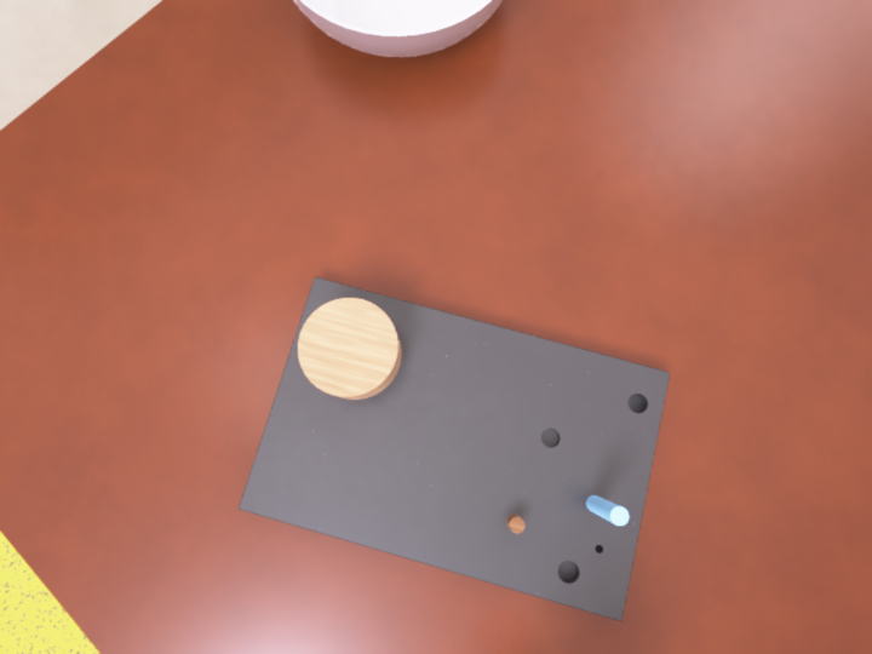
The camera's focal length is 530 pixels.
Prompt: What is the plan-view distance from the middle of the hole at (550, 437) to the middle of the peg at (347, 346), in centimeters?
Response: 11.8

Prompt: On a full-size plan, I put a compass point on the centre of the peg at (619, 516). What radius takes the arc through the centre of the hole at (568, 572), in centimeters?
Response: 3.8

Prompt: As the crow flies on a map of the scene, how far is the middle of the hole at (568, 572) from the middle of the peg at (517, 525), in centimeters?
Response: 3.8

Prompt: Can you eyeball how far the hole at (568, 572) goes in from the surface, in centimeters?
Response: 0.7

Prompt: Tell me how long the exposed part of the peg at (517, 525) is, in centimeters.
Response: 1.0

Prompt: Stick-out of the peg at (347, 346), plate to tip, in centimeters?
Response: 2.9

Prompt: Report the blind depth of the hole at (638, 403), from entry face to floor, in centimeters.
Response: 0.7

